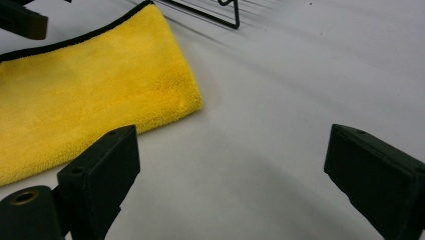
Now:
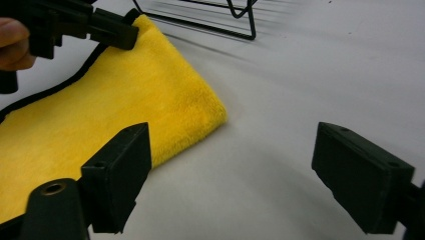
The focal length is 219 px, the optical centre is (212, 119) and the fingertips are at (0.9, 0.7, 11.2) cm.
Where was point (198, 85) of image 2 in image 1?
[182, 70]
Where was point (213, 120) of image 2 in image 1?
[187, 105]
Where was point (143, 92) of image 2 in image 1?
[131, 65]
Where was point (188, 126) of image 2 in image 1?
[165, 106]
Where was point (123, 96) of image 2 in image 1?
[112, 67]
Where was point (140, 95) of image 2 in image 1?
[127, 68]
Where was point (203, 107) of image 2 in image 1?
[182, 91]
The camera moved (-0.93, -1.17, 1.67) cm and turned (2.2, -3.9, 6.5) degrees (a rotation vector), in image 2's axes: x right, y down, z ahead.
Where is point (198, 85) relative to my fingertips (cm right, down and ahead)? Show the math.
Match in image 1: (182, 70)
Lens distortion: too large to triangulate
Depth by eye: about 16.7 cm
Right of the camera = (x - centre x) * depth / focal length = (198 - 212) * 16.7 / 219 = -1.1 cm
Down from the camera = (y - centre y) * depth / focal length = (85 - 119) * 16.7 / 219 = -2.6 cm
From the fingertips = (right, down, depth) - fingertips = (-1.1, -2.6, 16.7) - (0.9, 0.7, 11.2) = (-2.0, -3.3, 5.5) cm
Is that point where the fingertips would close? no
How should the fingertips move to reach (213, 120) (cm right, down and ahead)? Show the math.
Match in image 1: (187, 105)
Lens distortion: small
Without the rotation = (187, 105) rotated by (-2.2, 3.9, -6.5) degrees = (201, 116)
Shift in x = 201 - 213 = -12 px
Pixels from centre = 201 - 212 = -11 px
Depth = (focal length * move right - pixels from centre * move ahead) / shift = (219 * (-0.93) - (-11) * 1.67) / (-12) = (-203.67 - (-18.37)) / (-12) = -185.3 / (-12) = 15.4 cm
Right of the camera = (x - centre x) * depth / focal length = (213 - 212) * 15.4 / 219 = 0.1 cm
Down from the camera = (y - centre y) * depth / focal length = (120 - 119) * 15.4 / 219 = 0.1 cm
From the fingertips = (right, down, depth) - fingertips = (0.1, 0.1, 15.4) - (0.9, 0.7, 11.2) = (-0.8, -0.6, 4.2) cm
Is that point where the fingertips would close? no
